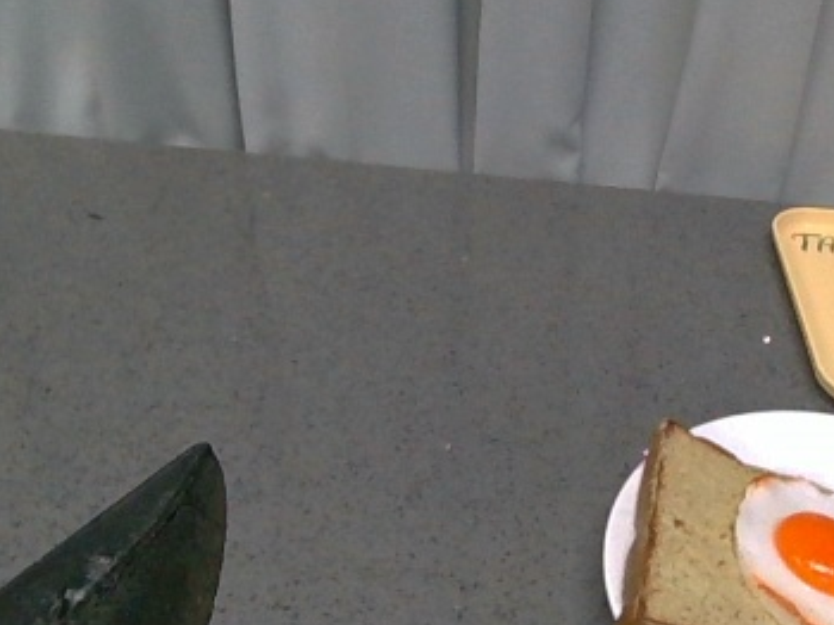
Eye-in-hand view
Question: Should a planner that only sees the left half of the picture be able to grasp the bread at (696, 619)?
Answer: no

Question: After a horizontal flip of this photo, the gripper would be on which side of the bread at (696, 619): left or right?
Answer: right

